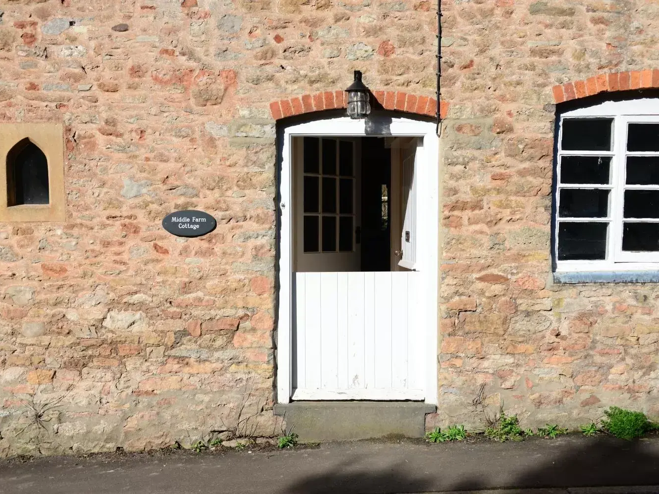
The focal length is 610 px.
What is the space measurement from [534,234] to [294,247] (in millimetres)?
2244

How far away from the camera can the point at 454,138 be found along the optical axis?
192 inches

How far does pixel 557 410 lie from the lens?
198 inches

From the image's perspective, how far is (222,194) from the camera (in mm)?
4869

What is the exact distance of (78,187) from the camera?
191 inches

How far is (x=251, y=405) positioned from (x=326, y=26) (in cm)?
313

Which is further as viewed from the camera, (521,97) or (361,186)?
(361,186)

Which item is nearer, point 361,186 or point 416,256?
point 416,256

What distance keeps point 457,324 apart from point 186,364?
2242mm

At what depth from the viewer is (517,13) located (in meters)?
4.84

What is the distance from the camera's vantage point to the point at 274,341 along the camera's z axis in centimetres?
499

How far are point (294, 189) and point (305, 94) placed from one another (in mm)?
1200

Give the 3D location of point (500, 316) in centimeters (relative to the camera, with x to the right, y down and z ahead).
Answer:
(140, 57, 496)

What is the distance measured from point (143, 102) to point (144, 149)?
0.37 metres

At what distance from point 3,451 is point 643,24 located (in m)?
6.22

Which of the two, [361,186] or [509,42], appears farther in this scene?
[361,186]

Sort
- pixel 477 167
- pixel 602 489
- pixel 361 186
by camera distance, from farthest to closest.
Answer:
pixel 361 186, pixel 477 167, pixel 602 489

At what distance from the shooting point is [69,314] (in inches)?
193

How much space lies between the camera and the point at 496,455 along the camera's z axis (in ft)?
15.3

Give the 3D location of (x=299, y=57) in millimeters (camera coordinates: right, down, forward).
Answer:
(-236, -1506, 4824)

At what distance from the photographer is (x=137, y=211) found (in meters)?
4.86

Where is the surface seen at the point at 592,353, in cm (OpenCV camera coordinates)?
(217, 88, 500)

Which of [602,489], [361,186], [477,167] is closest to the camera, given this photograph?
[602,489]
